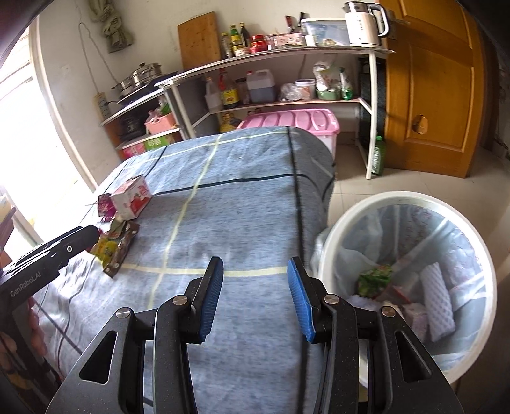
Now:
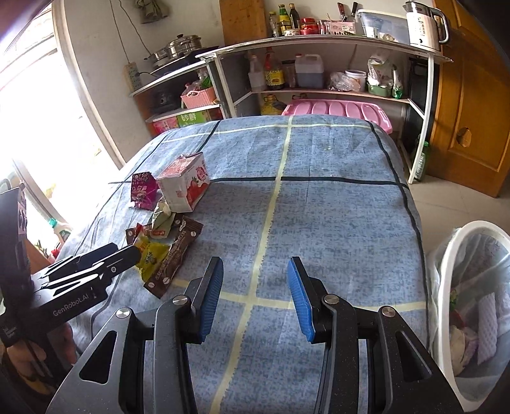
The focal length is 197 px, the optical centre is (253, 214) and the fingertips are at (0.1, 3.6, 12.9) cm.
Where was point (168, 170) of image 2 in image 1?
[118, 189]
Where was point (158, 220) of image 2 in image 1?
[113, 225]
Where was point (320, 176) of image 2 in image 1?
[225, 180]
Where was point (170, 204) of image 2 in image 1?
[121, 214]
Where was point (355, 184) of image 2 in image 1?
[252, 181]
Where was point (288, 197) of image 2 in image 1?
[197, 199]
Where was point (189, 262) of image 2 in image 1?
[131, 251]
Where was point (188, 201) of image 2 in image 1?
[133, 210]
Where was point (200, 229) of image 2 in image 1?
[138, 229]
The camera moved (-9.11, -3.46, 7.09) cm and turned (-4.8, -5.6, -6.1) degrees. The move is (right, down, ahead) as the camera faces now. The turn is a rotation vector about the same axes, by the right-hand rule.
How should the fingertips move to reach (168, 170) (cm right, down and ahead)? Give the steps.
In image 1: (118, 189)
Lens distortion: too large to triangulate
Estimated depth ≈ 21.9 cm
Right of the camera ≈ -10.3 cm
Down from the camera ≈ -5.4 cm
From the fingertips = (right, down, depth) - fingertips = (-10.3, -5.4, 21.9) - (0.1, 3.6, 12.9) = (-10.4, -9.0, 9.0) cm
Between the fingers? no
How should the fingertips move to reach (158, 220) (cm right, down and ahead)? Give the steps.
In image 1: (113, 225)
Lens distortion: significant, but it mostly cancels in the depth
Without the rotation = (113, 225) rotated by (4.8, 5.6, 6.1) degrees = (140, 195)
Shift in y = 195 - 220 = -25 px
Pixels from centre = 195 - 214 = -19 px
Depth = (focal length * move down - pixels from centre * move ahead) / shift = (197 * (-3.46) - (-19) * 7.09) / (-25) = (-681.62 - (-134.71)) / (-25) = -546.91 / (-25) = 21.9 cm
Right of the camera ≈ -11.6 cm
Down from the camera ≈ 0.7 cm
From the fingertips = (right, down, depth) - fingertips = (-11.6, 0.7, 21.9) - (0.1, 3.6, 12.9) = (-11.7, -2.9, 9.0) cm
Between the fingers? no
